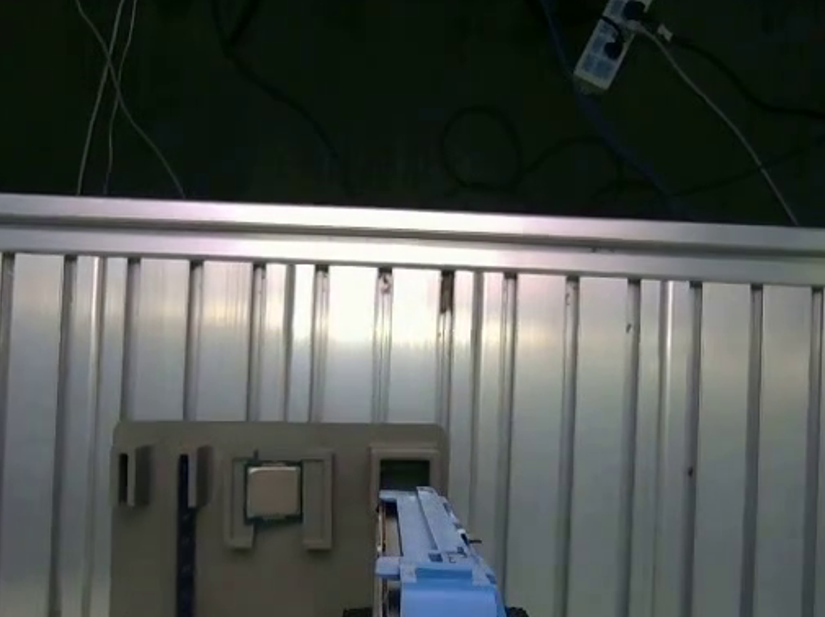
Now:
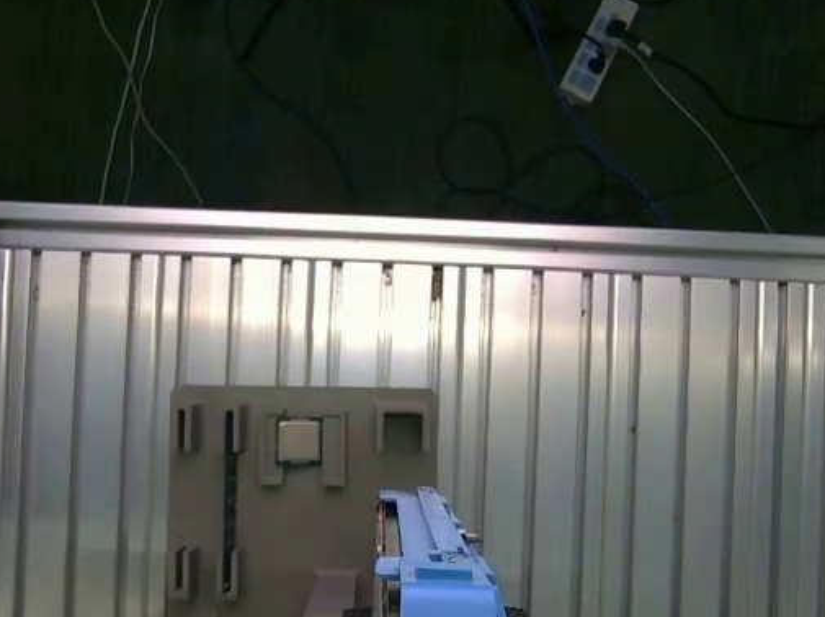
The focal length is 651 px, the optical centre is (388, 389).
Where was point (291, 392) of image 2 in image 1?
[264, 430]
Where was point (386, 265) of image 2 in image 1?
[383, 269]
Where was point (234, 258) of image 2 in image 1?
[193, 261]
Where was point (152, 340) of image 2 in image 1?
[92, 363]
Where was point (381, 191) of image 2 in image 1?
[380, 187]
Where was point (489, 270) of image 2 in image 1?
[511, 275]
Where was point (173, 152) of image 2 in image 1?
[155, 145]
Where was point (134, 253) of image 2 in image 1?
[69, 255]
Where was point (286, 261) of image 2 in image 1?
[259, 265]
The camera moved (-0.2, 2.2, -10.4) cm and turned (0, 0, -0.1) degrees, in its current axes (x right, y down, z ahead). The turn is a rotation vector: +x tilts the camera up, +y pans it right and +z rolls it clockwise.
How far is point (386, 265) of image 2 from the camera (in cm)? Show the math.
Match in image 1: (383, 269)
Lens distortion: small
Corrected for the turn = (383, 269) rotated by (0, 0, 0.1) degrees = (383, 269)
Shift in y = 269 - 265 = 4 px, too small to triangulate
Estimated depth ~ 52.1 cm
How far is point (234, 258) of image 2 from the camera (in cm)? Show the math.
Match in image 1: (193, 261)
Lens distortion: small
Corrected for the turn = (193, 261) rotated by (0, 0, 0.1) degrees = (193, 261)
Shift in x = 193 - 234 = -41 px
Pixels from centre = 193 - 388 = -195 px
Depth = (focal length * move right - pixels from centre * move ahead) / shift = (651 * (-0.2) - (-195) * (-10.4)) / (-41) = (-130.2 - 2028) / (-41) = -2158.2 / (-41) = 52.6 cm
